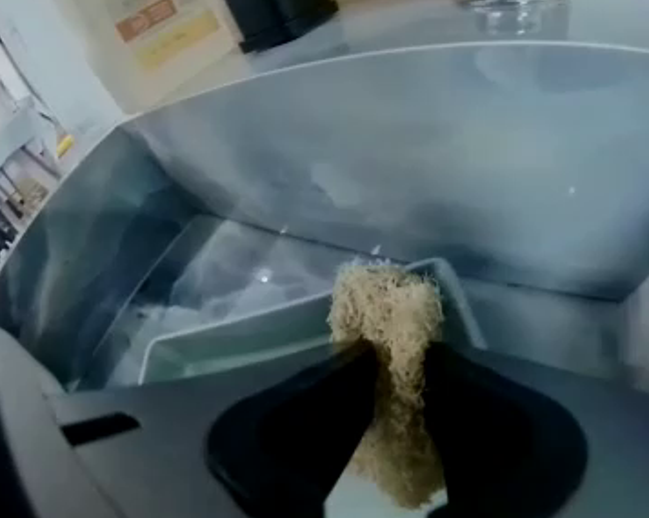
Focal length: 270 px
From where the picture was taken, the spot at pixel (404, 184) is about 106 mm away.
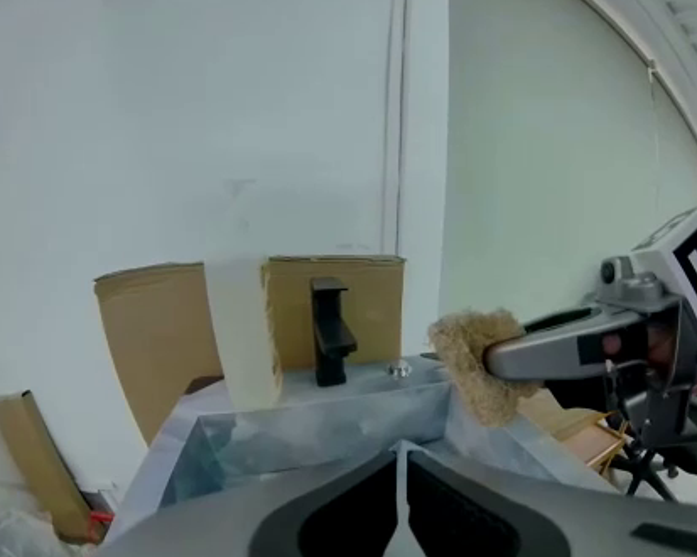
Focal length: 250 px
From where the picture was taken, the spot at pixel (596, 173) is about 810 mm away.
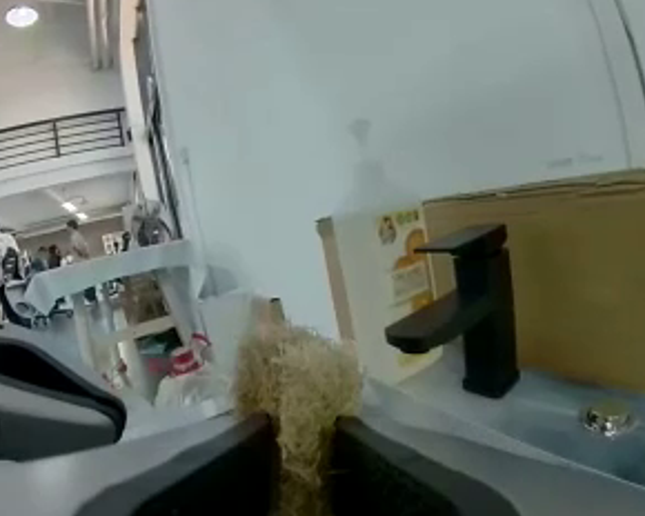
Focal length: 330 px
From where the picture was taken, the spot at pixel (34, 145) is about 4228 mm away.
